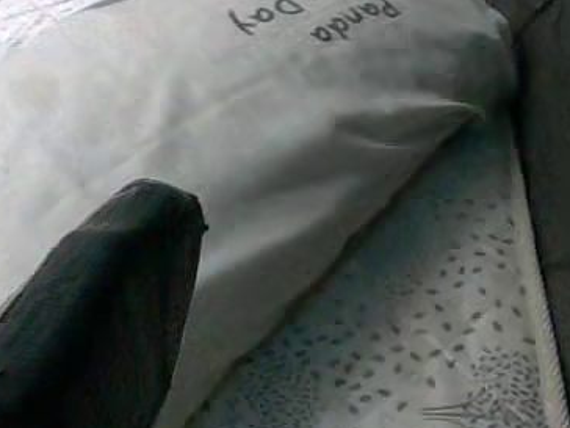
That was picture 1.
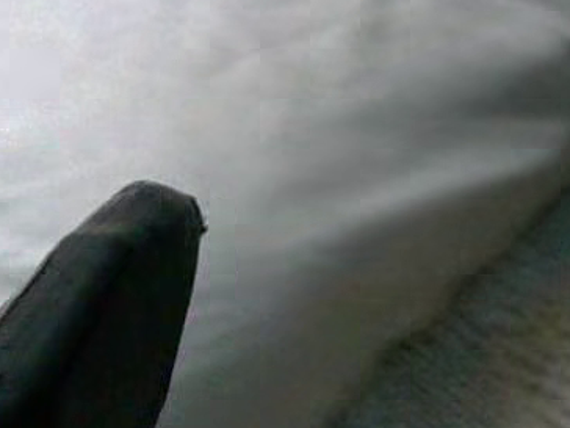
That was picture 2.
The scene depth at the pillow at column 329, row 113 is 24.2 centimeters.
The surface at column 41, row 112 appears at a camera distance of 23.5 centimeters.
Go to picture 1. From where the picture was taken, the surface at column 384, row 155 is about 45.2 centimeters away.
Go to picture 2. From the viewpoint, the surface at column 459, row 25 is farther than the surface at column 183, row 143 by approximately 7.2 centimeters.
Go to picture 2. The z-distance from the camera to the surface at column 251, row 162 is 22.0 centimeters.
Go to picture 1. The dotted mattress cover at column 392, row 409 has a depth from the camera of 41.8 centimeters.
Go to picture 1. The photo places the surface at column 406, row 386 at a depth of 42.8 centimeters.
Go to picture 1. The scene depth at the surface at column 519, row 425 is 40.0 centimeters.
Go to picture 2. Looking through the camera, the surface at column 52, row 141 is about 22.5 centimeters away.
